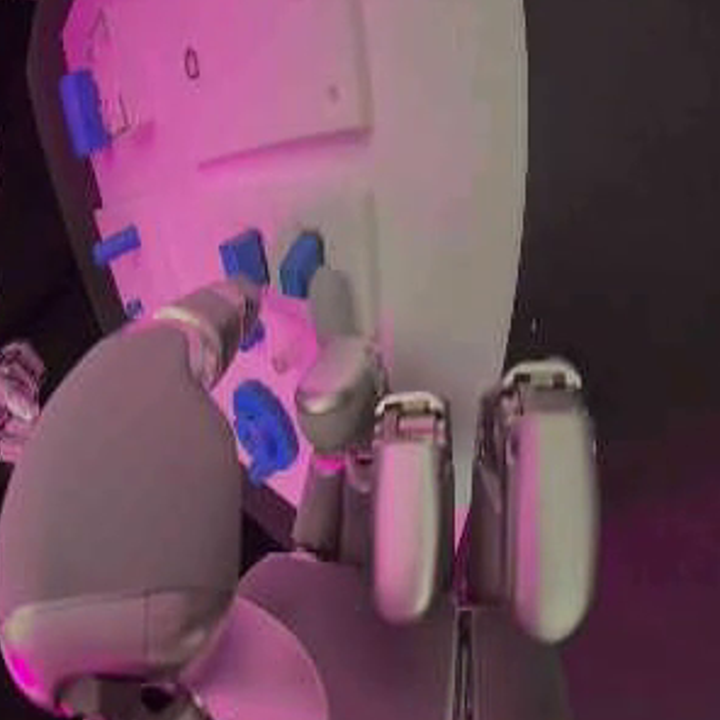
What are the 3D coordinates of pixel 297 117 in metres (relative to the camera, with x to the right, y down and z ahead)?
(-0.020, -0.073, 0.109)

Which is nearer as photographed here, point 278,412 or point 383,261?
point 383,261

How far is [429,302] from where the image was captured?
12.2 cm

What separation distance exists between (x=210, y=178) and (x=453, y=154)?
125 mm

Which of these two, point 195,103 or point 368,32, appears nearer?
point 368,32

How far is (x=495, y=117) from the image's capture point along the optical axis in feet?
0.28

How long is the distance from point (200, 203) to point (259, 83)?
77 millimetres

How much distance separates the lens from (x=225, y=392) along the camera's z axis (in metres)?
0.26

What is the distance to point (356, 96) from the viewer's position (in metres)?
0.10

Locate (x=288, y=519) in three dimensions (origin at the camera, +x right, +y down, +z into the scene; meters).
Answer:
(-0.069, 0.129, 0.310)

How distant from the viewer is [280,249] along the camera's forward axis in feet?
0.47

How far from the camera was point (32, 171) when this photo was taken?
32.4 cm

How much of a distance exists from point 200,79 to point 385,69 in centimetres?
9.2

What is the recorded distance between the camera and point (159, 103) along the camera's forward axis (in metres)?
0.15

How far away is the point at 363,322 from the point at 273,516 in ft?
0.88

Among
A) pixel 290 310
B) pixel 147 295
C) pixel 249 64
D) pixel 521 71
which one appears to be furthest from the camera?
pixel 147 295

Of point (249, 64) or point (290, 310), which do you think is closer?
point (249, 64)

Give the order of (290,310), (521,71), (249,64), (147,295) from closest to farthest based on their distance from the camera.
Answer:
(521,71) < (249,64) < (290,310) < (147,295)

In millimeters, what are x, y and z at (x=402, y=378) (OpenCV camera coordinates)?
(18, 6, 143)

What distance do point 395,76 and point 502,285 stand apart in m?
0.06

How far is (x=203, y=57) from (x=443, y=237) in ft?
0.41

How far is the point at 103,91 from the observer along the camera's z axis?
156 mm

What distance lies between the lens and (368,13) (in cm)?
8.6
